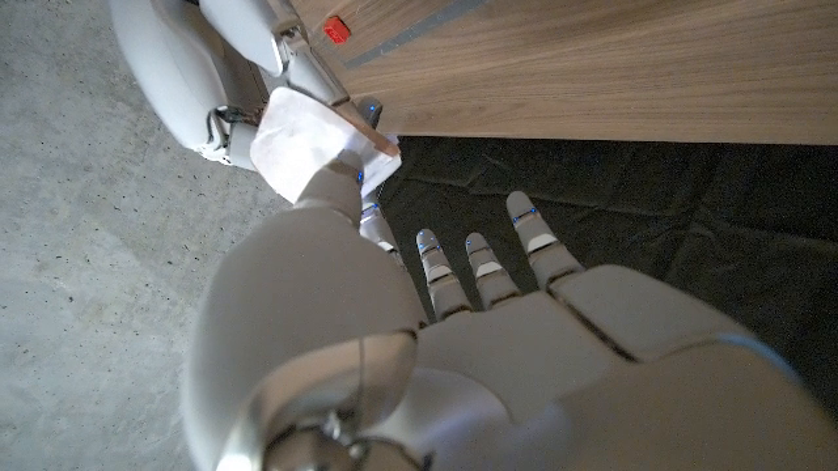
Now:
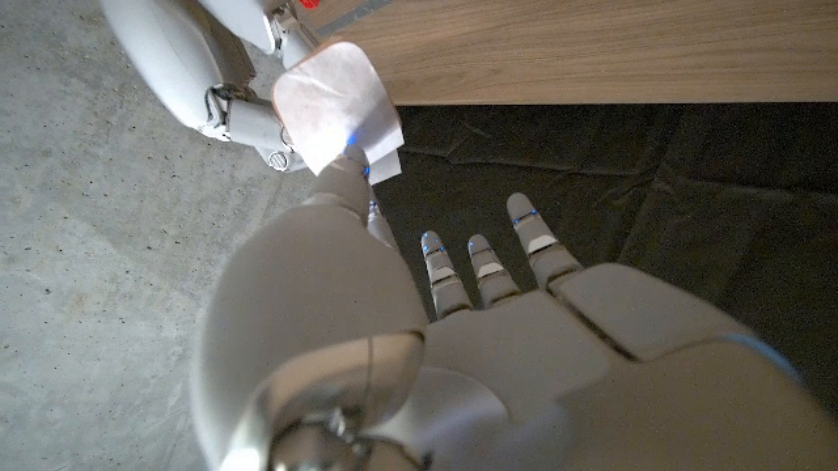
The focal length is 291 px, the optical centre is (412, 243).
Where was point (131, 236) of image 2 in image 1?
[154, 250]
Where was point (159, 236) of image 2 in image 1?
[180, 251]
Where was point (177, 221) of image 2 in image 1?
[199, 238]
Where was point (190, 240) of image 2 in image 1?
[209, 257]
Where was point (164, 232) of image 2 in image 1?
[185, 247]
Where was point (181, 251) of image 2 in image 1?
[199, 268]
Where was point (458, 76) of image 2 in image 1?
[480, 110]
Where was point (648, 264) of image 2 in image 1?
hidden
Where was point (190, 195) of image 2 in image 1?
[213, 214]
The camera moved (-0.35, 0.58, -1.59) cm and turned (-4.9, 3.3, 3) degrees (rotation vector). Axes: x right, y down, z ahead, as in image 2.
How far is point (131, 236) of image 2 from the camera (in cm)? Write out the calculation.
Match in image 1: (154, 250)
Lens distortion: small
Without the rotation = (154, 250) rotated by (4.9, -3.3, -3) degrees = (123, 240)
Disparity in x = 123 - 131 = -8 px, too small to triangulate
Depth: about 69.9 cm
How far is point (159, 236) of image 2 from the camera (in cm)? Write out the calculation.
Match in image 1: (180, 251)
Lens distortion: small
Without the rotation = (180, 251) rotated by (4.9, -3.3, -3) degrees = (151, 239)
Disparity in x = 151 - 159 = -8 px, too small to triangulate
Depth: about 73.1 cm
